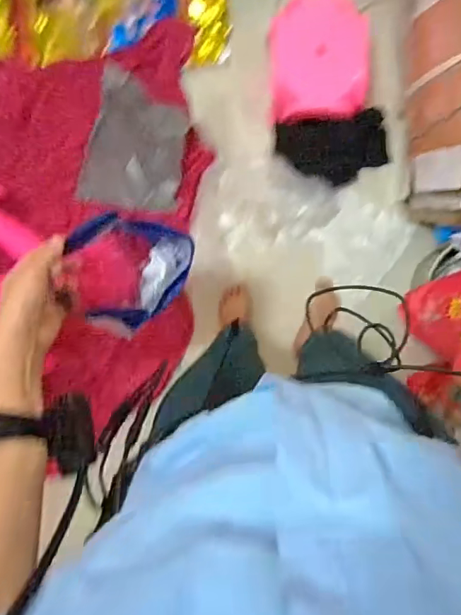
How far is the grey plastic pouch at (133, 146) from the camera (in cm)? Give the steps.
Edge pixels: (117, 64), (85, 201)
True span: about 36.0 cm
Span in pixels = sqrt((117 - 85)^2 + (201 - 64)^2) = 141 px
Focal length: about 470 px
Depth = focal length * true span / span in pixels = 470 * 36.0 / 141 = 120.0 cm
